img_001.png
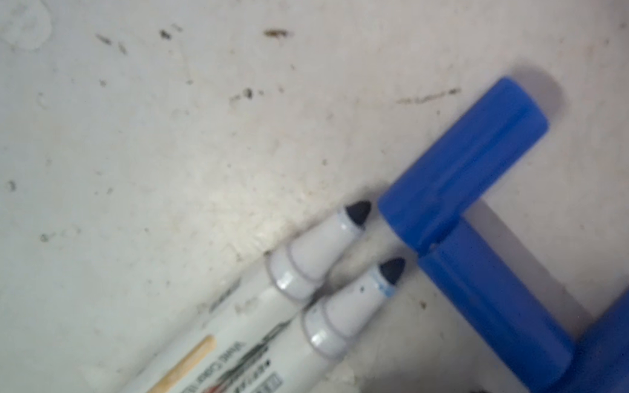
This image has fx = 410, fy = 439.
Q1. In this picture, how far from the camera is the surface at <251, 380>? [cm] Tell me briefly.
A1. About 9.2 cm from the camera.

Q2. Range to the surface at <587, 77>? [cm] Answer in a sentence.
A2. The depth is 7.1 cm.

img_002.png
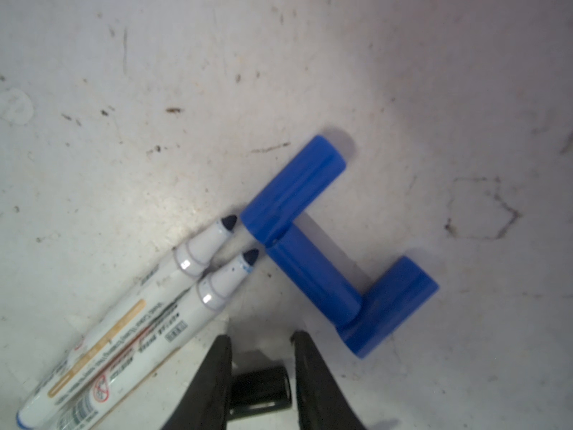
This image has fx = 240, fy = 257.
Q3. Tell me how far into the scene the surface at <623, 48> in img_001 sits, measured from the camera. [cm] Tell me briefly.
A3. 6.8 cm or so.

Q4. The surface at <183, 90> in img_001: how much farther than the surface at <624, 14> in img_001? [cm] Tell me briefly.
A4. 3.1 cm, approximately.

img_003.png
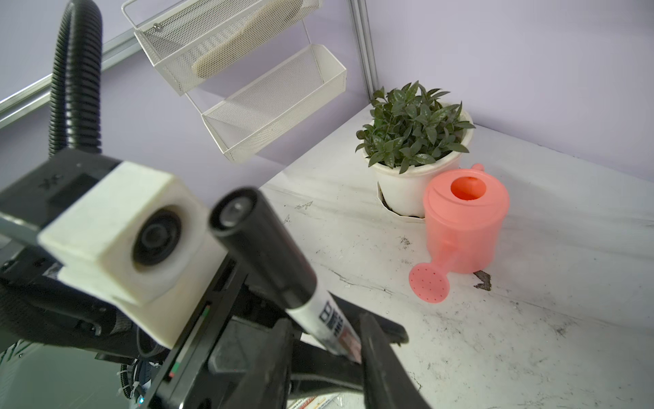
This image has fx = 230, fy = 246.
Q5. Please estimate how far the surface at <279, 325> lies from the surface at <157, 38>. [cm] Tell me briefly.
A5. About 57.1 cm.

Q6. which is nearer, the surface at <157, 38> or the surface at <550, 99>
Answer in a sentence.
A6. The surface at <550, 99> is closer to the camera.

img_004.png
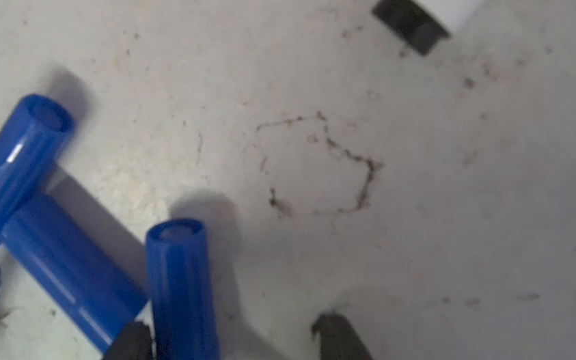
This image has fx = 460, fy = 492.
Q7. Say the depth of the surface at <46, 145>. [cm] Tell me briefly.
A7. Around 9.3 cm.

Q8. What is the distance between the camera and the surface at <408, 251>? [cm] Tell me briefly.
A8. 9.9 cm from the camera.

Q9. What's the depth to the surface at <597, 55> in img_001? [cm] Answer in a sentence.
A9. Its depth is about 7.0 cm.

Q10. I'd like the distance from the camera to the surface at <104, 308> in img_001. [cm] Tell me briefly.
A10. Close to 11.5 cm.

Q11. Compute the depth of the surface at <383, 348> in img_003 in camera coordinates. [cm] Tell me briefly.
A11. Depth: 7.3 cm.

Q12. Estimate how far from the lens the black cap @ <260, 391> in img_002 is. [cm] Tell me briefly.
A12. Roughly 9.5 cm.

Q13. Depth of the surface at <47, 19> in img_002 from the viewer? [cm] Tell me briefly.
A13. 6.7 cm.

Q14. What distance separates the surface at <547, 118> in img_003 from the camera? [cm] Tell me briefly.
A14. Roughly 40.0 cm from the viewpoint.

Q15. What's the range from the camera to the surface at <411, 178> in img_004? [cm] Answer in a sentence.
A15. I'd say 9.4 cm.

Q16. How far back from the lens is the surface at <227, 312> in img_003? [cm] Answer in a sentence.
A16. I'd say 11.1 cm.

